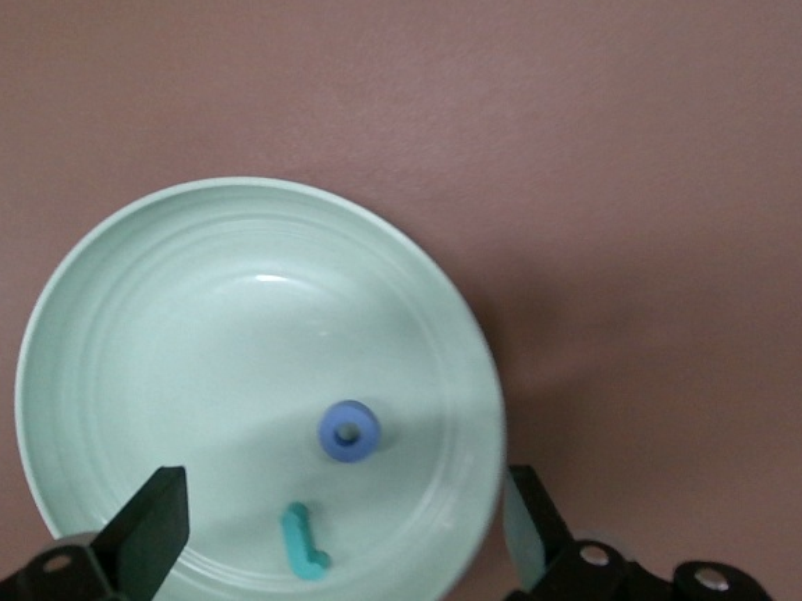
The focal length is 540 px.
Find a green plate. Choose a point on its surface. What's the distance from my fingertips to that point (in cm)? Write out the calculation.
Where the fingertips would meet: at (347, 477), depth ≈ 16.4 cm
Green plate: at (87, 295), depth ≈ 22.3 cm
Ahead = object depth - fingertip depth = 22.3 - 16.4 = 5.9 cm
Right of the fingertips ≈ -11.2 cm
Down from the fingertips ≈ -5.3 cm
Straight-line distance = √(ahead² + right² + down²) = √(5.9² + (-11.2)² + (-5.3)²) = 13.7 cm
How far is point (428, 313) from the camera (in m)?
0.206
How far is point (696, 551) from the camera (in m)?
0.220
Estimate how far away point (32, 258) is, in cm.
24.2
